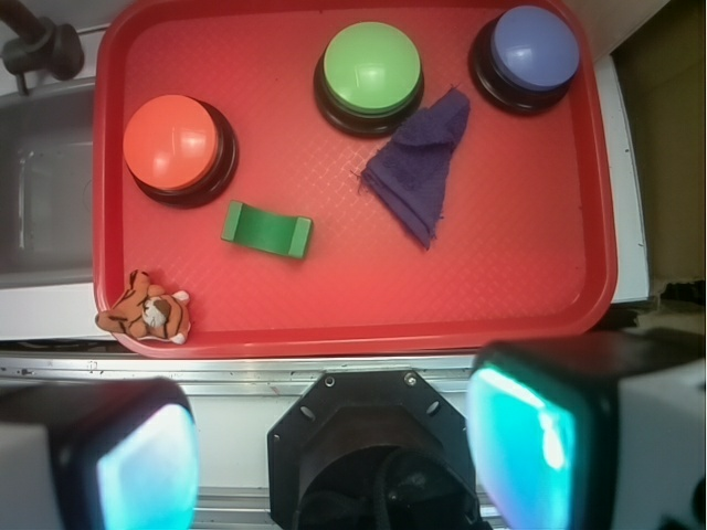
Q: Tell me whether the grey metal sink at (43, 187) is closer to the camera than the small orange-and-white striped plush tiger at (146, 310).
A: No.
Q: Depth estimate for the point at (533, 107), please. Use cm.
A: 28.7 centimeters.
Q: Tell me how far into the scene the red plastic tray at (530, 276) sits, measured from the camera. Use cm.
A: 29.0 centimeters.
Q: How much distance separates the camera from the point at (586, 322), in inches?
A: 10.9 inches.
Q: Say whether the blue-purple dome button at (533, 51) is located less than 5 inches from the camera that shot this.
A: No.
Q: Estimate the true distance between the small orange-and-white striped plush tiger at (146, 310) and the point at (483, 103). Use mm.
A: 311 millimeters.
